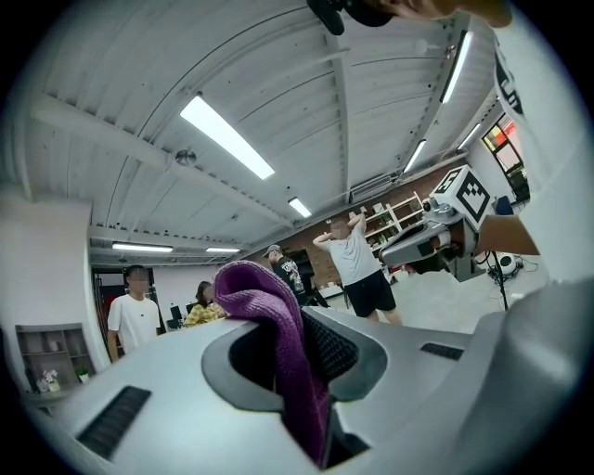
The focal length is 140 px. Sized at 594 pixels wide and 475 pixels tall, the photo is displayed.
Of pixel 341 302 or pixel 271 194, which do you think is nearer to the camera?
pixel 271 194

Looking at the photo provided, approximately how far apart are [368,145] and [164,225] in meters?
4.23

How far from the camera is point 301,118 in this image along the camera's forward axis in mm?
1370

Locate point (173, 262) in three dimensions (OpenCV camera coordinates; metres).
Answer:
(-3.452, 0.694, 3.207)

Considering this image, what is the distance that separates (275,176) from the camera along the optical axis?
228.6 cm

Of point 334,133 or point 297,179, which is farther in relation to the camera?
point 297,179

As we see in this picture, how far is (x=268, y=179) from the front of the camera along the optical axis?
2.29 meters

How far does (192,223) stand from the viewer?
2515 mm

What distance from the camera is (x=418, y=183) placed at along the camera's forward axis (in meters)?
3.71

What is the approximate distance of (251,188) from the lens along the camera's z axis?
2.35 m

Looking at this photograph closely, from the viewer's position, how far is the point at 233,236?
159.07 inches

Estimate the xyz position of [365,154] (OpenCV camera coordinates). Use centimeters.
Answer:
(145.7, -172.7, 246.1)

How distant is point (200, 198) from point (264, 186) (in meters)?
1.13

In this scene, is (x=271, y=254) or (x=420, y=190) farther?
(x=420, y=190)

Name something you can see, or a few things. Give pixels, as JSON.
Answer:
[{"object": "cloth", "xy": [272, 319]}]

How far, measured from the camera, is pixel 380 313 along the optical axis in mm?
2021

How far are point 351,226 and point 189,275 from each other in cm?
461.8

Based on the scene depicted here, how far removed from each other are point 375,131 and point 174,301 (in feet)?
19.51
